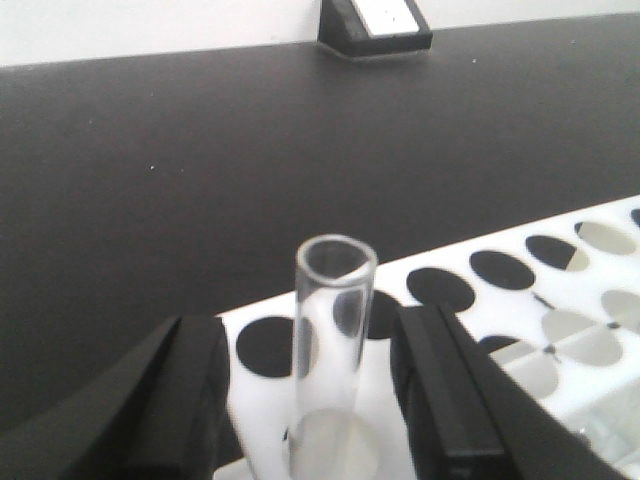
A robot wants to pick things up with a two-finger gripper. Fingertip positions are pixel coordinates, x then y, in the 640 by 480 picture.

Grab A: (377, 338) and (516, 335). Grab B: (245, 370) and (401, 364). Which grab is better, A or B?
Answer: B

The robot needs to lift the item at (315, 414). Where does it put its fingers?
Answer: [[240, 351], [409, 382]]

